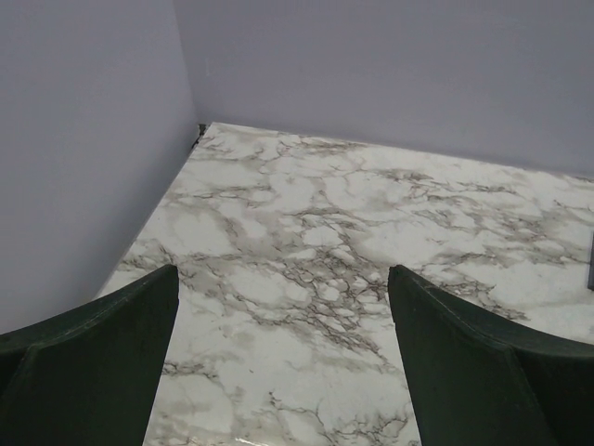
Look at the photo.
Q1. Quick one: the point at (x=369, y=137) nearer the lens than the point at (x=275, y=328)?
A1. no

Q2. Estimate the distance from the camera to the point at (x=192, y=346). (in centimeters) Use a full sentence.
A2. Seen from the camera, the point at (x=192, y=346) lies at a depth of 42.5 cm.

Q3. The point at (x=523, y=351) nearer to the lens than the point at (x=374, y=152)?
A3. yes

